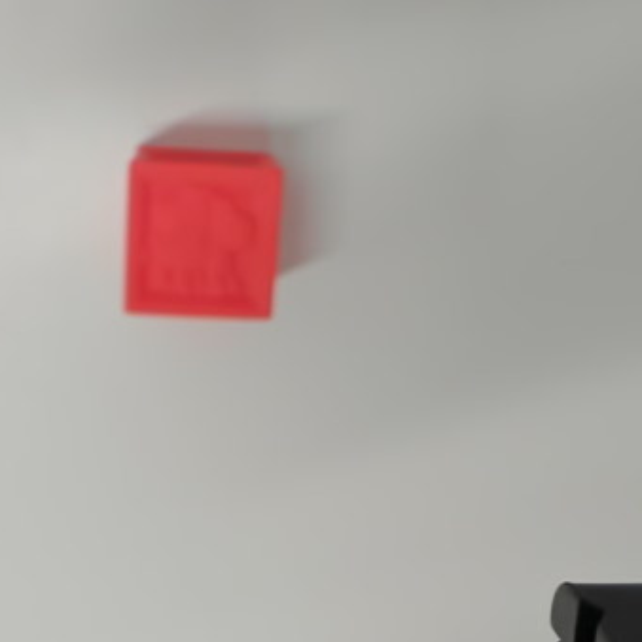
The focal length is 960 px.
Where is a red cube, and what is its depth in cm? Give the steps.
Location: (203, 205)
Edges: (130, 229), (277, 237)
Span in the image = sqrt((277 - 130)**2 + (237 - 229)**2) = 147 px
True span ~ 5.2 cm
Distance from the camera = focal length * true span / span in the image = 960 * 5.2 / 147 = 34.0 cm
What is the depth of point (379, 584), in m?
0.434
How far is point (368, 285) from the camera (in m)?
0.393
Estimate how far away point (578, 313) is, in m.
0.395
